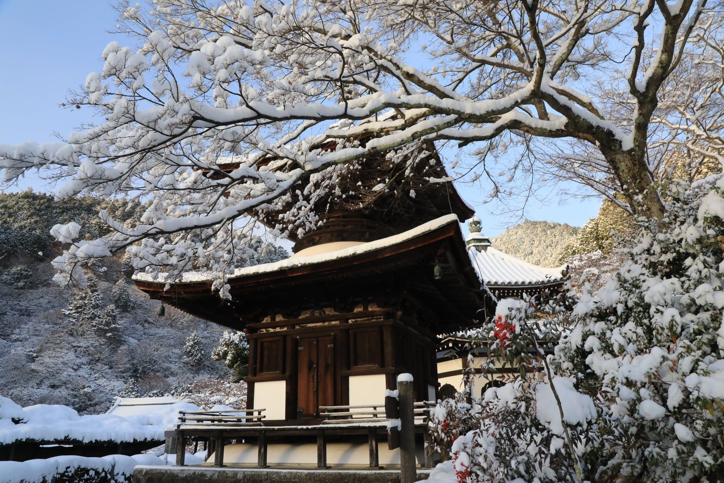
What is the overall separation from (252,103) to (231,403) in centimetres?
2045

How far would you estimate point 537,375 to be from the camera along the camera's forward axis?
15.3 ft

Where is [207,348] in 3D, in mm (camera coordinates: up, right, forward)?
(-9997, -14381, 42125)

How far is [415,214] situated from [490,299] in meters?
2.52

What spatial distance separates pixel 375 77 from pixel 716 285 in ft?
20.7

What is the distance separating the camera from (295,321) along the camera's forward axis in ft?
28.3

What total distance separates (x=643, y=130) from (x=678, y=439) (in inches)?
185

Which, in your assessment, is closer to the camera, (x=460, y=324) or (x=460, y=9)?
(x=460, y=9)

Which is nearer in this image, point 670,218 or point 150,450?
point 670,218

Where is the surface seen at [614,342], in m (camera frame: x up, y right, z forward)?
(-0.81, 2.04, 3.64)

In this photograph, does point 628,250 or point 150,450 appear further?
point 150,450

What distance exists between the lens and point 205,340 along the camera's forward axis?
143 feet

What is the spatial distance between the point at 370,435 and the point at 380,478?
28.6 inches

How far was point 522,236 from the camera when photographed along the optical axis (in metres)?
74.1

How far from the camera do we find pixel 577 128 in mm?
6398

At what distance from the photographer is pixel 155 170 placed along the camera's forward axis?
5566 millimetres

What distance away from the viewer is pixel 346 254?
7164mm

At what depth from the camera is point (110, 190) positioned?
4.99 metres

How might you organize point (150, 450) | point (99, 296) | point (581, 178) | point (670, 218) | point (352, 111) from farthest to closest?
point (99, 296)
point (150, 450)
point (581, 178)
point (352, 111)
point (670, 218)

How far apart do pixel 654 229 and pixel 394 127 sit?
3609mm

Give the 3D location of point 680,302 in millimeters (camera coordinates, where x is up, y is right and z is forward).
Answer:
(-480, 2491, 3527)

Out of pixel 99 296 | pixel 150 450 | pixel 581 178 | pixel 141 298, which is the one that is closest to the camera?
pixel 581 178

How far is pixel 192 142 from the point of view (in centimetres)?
533
